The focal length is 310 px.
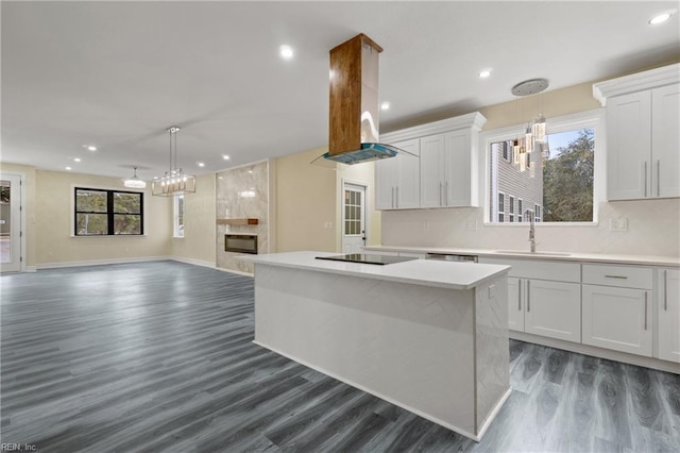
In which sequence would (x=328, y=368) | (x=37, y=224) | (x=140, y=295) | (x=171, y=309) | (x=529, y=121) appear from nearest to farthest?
(x=328, y=368), (x=529, y=121), (x=171, y=309), (x=140, y=295), (x=37, y=224)

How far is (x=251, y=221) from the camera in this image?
7.37 meters

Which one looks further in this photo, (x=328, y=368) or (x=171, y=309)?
(x=171, y=309)

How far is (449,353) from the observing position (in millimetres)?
1872

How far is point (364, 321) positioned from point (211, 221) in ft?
25.9

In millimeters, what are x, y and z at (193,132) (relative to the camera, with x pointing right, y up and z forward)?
(-2419, 1557, 5094)

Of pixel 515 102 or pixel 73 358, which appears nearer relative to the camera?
pixel 73 358

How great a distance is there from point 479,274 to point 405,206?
8.24 feet

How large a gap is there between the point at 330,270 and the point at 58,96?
401 centimetres

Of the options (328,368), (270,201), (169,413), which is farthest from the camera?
(270,201)

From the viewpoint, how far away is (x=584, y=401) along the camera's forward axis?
2133 millimetres

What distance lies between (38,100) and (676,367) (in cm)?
710

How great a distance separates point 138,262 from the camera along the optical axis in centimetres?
1007

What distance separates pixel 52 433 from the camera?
181 cm

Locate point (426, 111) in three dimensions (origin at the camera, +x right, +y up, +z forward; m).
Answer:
(1.19, 1.58, 4.21)

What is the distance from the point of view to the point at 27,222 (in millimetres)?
7801

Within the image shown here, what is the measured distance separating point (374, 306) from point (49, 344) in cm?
339

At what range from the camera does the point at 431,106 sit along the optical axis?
4.06m

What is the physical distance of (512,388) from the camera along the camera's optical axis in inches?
90.6

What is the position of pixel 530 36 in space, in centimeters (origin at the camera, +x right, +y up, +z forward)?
(157, 156, 254)

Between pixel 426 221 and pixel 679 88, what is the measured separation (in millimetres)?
2712

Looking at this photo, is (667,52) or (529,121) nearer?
(667,52)

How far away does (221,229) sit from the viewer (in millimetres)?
8617
